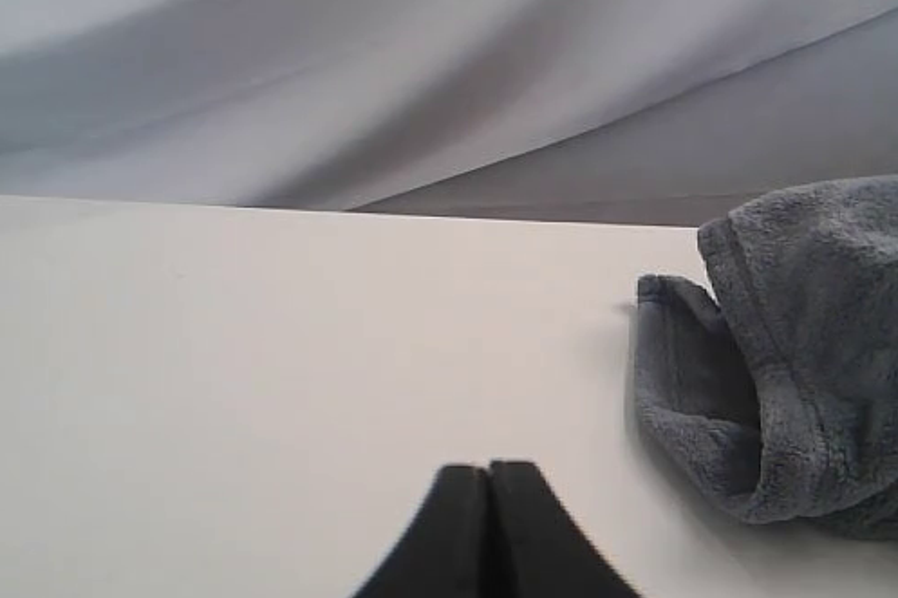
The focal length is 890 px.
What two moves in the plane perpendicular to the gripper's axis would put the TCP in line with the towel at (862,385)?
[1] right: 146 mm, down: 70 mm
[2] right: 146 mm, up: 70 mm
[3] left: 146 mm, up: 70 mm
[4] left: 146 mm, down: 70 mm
1
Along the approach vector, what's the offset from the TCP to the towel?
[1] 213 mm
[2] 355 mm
1
